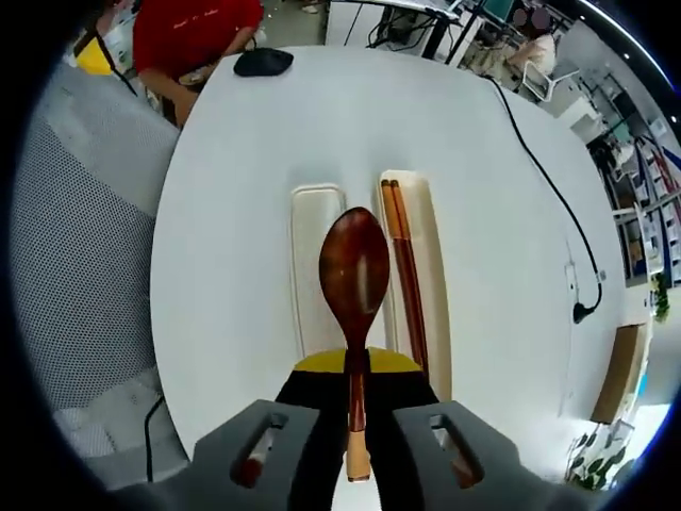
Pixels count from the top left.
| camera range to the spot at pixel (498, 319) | 8.2 inches. |
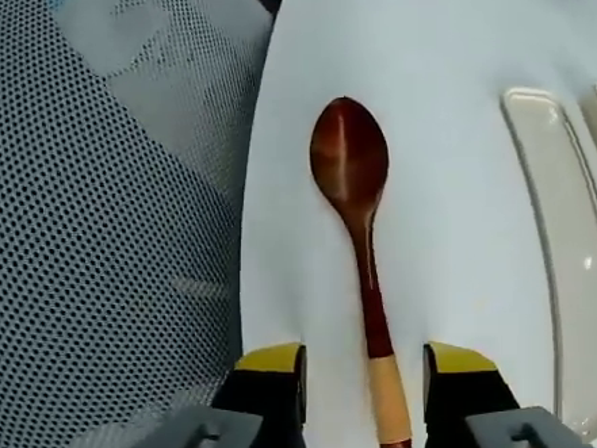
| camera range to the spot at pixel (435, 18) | 7.0 inches. |
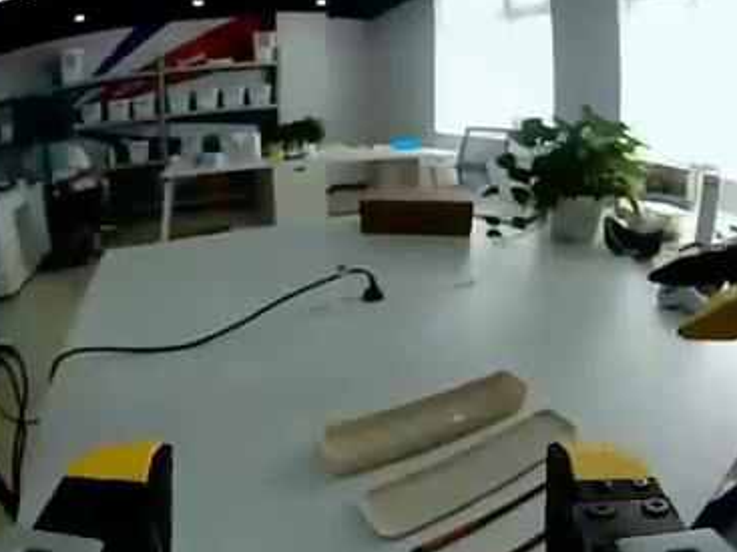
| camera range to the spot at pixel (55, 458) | 13.5 inches. |
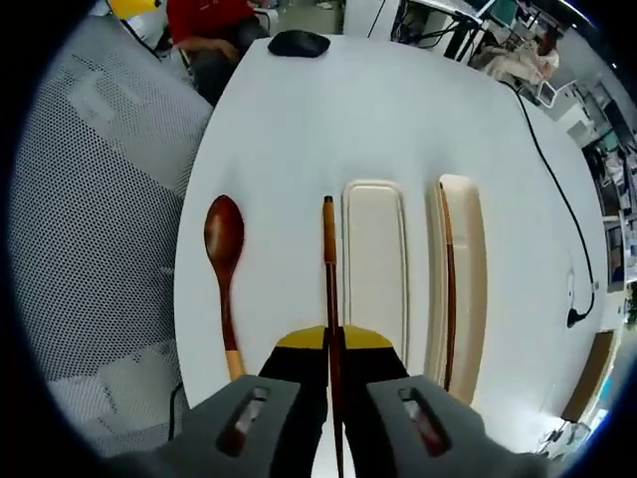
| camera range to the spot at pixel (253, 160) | 7.6 inches. |
